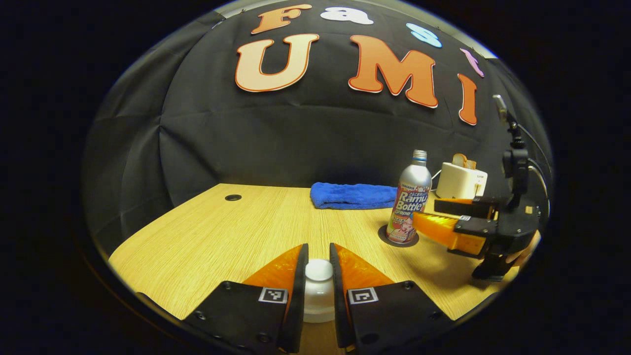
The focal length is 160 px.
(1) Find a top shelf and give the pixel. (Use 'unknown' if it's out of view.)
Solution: unknown
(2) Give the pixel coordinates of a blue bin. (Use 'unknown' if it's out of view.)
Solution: unknown
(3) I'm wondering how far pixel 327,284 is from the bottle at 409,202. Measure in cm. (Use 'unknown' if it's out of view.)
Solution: about 21.5cm
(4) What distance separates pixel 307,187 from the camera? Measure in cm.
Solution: about 60.3cm
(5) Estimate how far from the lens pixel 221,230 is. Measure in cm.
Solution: about 28.3cm
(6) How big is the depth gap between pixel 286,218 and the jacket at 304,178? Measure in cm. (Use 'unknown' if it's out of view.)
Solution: unknown
